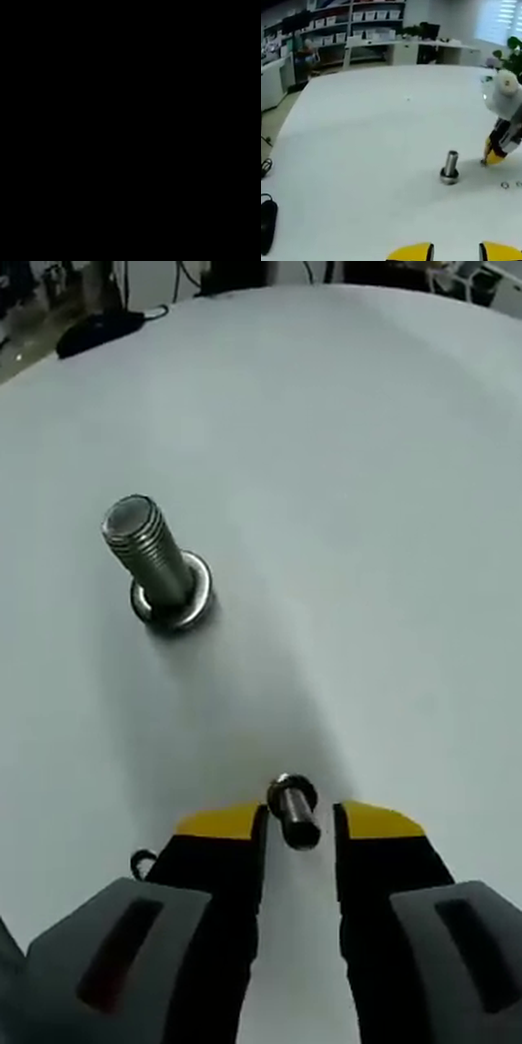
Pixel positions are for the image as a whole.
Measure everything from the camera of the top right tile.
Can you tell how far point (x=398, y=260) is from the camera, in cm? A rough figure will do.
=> 8 cm.
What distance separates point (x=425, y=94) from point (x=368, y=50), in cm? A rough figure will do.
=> 483 cm.
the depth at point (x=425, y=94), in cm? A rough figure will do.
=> 71 cm.
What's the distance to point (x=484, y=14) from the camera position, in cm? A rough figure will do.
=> 319 cm.
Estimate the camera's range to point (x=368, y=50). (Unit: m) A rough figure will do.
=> 4.94 m.
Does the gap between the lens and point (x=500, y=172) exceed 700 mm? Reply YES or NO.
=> NO.
